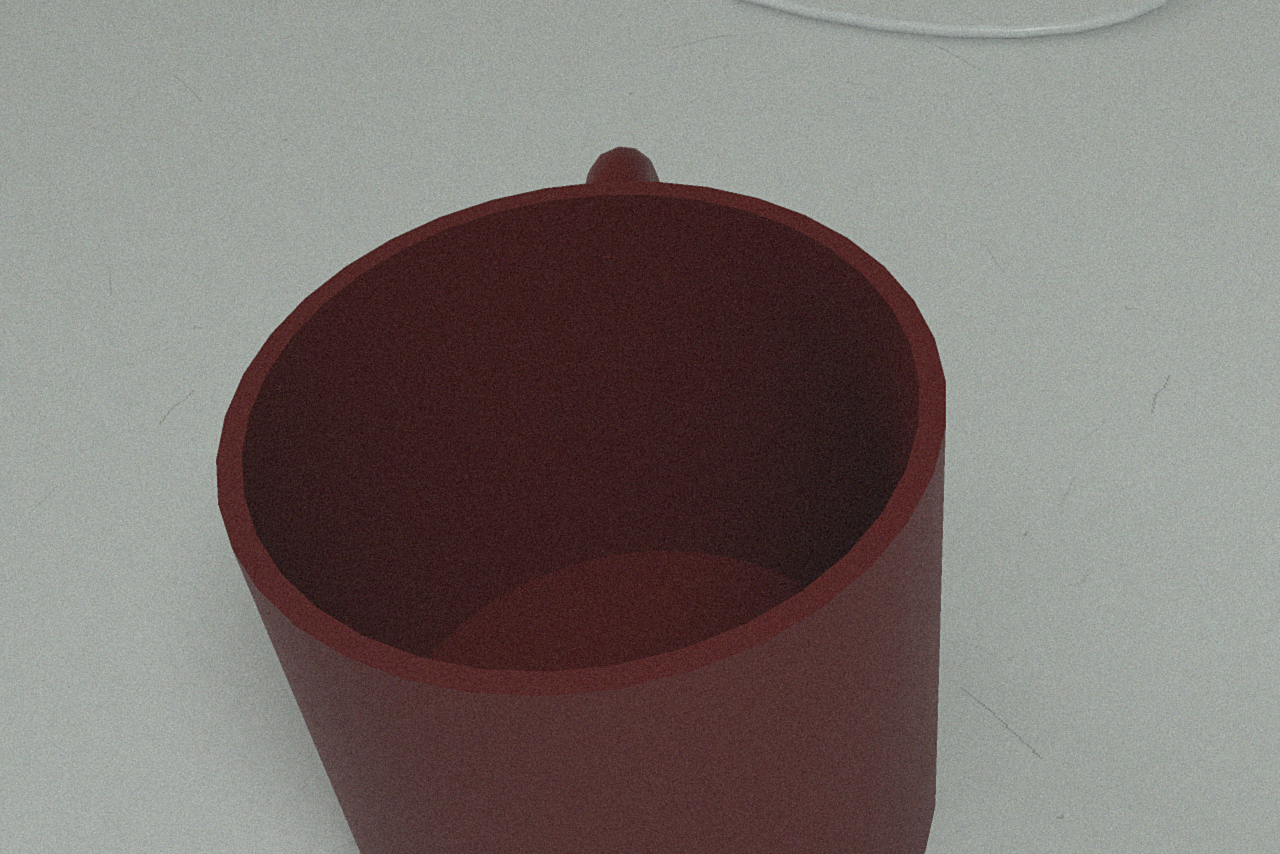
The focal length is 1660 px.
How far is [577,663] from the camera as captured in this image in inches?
10.11

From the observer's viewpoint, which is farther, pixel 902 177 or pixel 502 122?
pixel 502 122

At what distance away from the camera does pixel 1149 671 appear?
24.9cm

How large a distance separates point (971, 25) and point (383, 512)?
205mm

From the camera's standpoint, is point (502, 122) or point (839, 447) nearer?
point (839, 447)

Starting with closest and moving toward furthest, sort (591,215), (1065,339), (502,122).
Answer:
(591,215), (1065,339), (502,122)

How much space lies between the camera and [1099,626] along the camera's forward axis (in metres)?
0.26

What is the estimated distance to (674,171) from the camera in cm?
35.3

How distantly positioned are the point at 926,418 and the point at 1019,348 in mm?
124

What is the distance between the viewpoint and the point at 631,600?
26.5cm

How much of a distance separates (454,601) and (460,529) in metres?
0.01

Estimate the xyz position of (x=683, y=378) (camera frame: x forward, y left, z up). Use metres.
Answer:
(0.243, -0.006, 0.007)

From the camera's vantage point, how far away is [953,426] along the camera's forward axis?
0.952 feet

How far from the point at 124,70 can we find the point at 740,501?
0.23m

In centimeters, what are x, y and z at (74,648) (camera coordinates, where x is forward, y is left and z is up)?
(27.6, 9.4, -3.7)

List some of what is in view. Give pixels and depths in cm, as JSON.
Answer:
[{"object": "mug", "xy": [605, 519], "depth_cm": 26.6}]

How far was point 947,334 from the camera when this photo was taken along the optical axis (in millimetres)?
307

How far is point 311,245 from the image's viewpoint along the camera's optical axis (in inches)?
13.72
